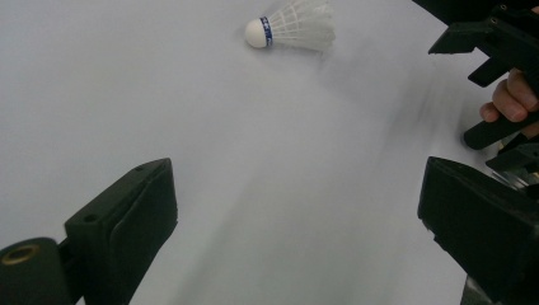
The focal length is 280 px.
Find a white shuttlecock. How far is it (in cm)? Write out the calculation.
Position in the image: (298, 27)
Endpoints: (247, 25), (333, 25)
Apparent span = 333 - 247 = 86 px
Real span ≈ 7.9 cm
Distance from the camera = focal length · real span / apparent span = 280 · 7.9 / 86 = 25.7 cm
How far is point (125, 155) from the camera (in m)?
0.203
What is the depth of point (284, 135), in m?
0.244
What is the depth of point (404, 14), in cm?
35.6
